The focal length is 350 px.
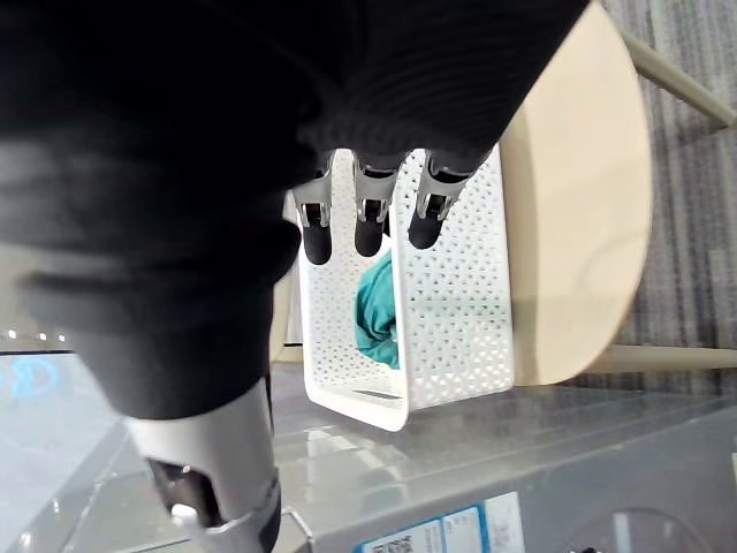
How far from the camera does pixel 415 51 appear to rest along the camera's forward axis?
1.98 inches

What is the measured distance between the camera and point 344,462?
0.964 feet

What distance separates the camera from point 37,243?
4.4 cm

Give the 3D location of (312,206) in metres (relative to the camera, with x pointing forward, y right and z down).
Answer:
(0.144, -0.019, -0.035)

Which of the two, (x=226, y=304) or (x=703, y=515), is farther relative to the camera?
(x=703, y=515)

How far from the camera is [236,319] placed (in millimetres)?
57

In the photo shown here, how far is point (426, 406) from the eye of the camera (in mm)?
289

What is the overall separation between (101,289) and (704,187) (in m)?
0.741

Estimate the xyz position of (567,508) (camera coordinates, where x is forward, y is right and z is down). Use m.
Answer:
(0.256, 0.153, 0.159)

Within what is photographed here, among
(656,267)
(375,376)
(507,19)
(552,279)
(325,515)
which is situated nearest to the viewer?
(507,19)

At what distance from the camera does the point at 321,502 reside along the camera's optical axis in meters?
0.234

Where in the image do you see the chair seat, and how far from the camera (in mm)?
(576, 206), 287 mm

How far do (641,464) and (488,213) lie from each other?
10.28 inches

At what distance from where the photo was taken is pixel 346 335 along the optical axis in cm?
49.3

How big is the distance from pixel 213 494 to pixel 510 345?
1.043ft

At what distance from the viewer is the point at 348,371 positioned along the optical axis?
18.98 inches

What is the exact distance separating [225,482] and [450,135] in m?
0.079

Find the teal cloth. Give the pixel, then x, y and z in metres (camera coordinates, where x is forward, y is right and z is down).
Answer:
(375, 311), at (0.404, 0.019, 0.023)
